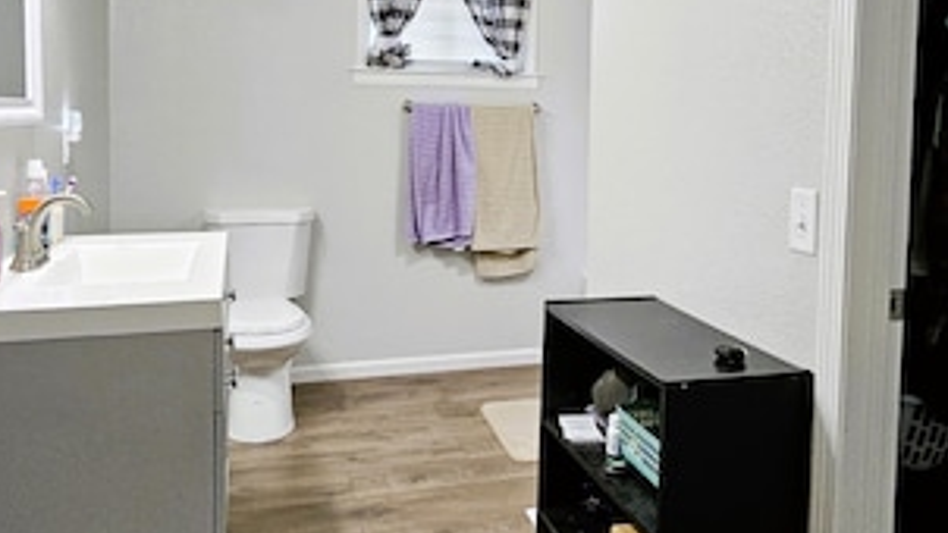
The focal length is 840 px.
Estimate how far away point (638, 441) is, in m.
1.692
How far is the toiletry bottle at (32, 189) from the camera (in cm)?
210.5
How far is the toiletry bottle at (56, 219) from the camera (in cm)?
230.7
